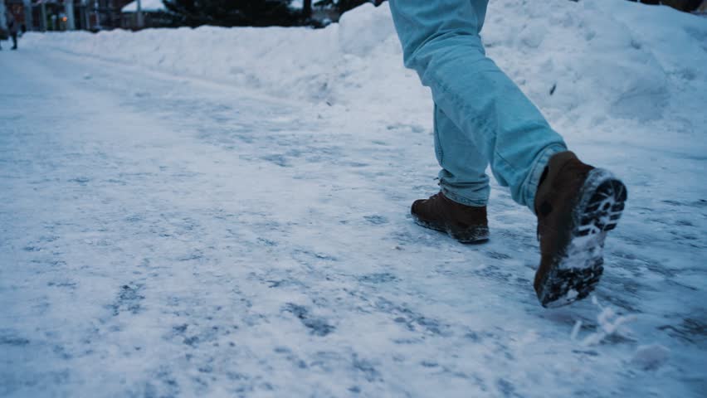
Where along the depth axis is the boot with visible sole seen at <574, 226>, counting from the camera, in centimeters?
118.9 cm

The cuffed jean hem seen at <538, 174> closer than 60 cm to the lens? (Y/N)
N

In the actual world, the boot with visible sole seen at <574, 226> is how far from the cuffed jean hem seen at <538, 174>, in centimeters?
12.3 cm

